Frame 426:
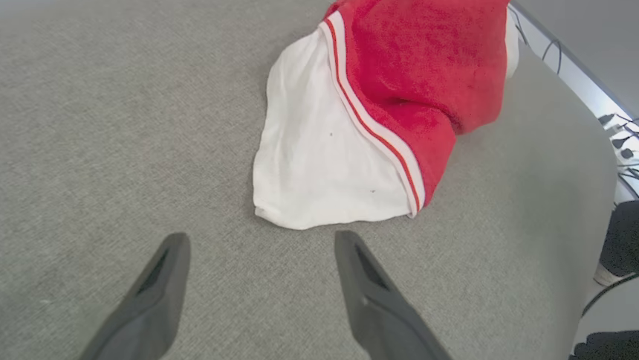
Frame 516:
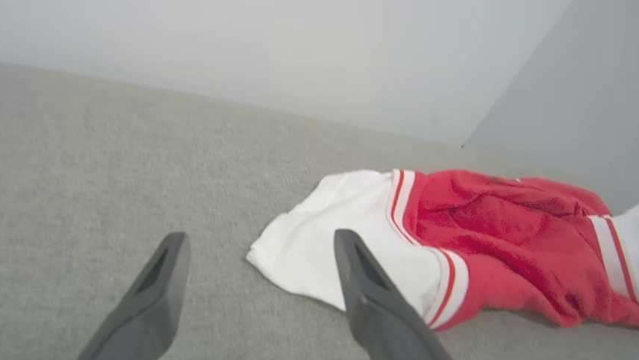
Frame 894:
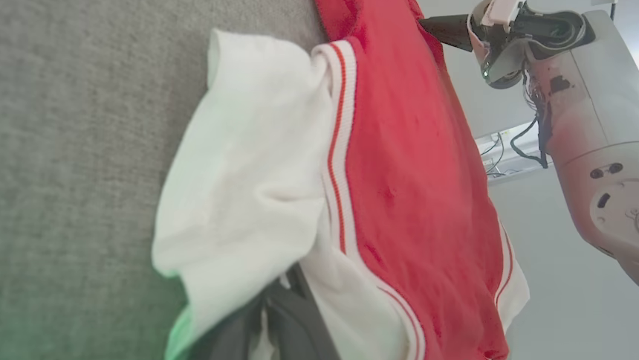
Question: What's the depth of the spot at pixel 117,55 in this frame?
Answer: The depth is 7.4 cm.

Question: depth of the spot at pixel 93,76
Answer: 6.9 cm or so.

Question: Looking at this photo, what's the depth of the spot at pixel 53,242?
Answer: About 5.9 cm from the camera.

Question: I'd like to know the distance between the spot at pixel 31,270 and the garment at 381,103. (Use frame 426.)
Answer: roughly 25.1 cm

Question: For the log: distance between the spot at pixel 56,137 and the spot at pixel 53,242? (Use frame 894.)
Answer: Approximately 1.9 cm.

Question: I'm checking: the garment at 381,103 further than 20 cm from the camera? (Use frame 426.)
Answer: Yes

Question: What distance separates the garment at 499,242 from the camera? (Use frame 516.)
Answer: Estimated at 27.6 cm.

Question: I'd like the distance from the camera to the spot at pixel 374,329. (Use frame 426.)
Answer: Close to 8.0 cm.

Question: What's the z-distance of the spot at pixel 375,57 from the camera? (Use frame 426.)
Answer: The depth is 28.4 cm.

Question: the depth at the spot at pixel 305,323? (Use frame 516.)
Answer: Approximately 20.4 cm.

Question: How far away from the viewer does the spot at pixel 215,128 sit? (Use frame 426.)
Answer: It's about 24.8 cm away.

